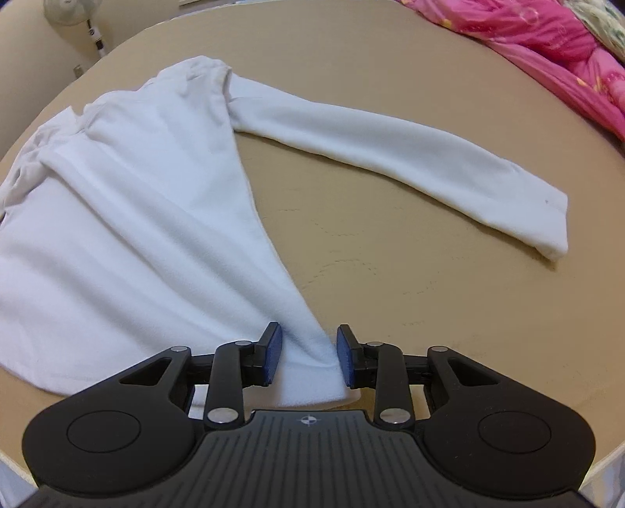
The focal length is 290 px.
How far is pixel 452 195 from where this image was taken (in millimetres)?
221

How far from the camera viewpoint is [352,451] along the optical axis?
49 mm

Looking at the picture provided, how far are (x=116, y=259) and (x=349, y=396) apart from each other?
0.181 metres

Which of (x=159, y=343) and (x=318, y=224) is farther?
(x=318, y=224)

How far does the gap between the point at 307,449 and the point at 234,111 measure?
1.064 feet

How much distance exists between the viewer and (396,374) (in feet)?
0.262

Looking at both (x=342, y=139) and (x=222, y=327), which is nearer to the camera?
(x=222, y=327)

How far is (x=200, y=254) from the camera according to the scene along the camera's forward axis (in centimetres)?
17.1

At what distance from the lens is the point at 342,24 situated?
1.839 feet

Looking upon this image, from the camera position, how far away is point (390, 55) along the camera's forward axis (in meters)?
0.426

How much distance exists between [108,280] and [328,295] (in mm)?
154

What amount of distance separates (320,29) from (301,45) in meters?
0.161

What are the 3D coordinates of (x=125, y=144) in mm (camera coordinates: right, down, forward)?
(-211, -134, 258)

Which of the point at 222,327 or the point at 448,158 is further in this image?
the point at 448,158

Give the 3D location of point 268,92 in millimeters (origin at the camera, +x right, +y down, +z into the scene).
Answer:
(-53, -198, 294)

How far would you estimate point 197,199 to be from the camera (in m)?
0.201

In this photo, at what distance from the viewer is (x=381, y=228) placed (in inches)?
8.42

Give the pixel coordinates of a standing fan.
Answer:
(74, 11)
